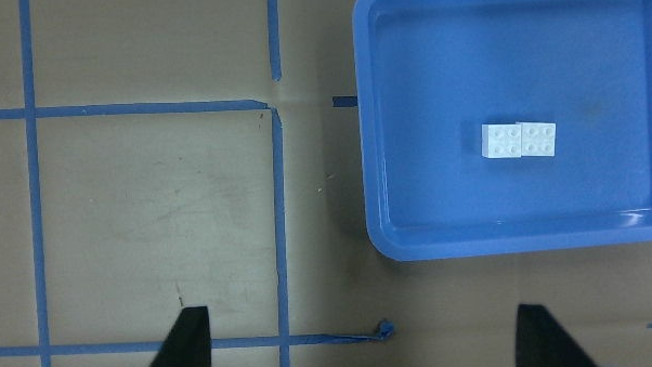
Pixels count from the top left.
Question: If I wanted my jaws lined up with the block seen at <500, 139>, how far would I slide sideways (inches)? Just the number. Use signs: + is right.
Answer: 6.0

Question: I need the distance between the fingertips and the shallow blue plastic tray seen at <565, 47>. In inches, please. Just the number.
Answer: 17.1

Question: Hand frame: the block seen at <500, 139>'s up/down offset from the tool axis (inches)? Just the number. Use signs: + is down.
Answer: -0.5

Question: Estimate the camera's range to the block seen at <500, 139>. In inches, please. Just the number.
Answer: 19.1

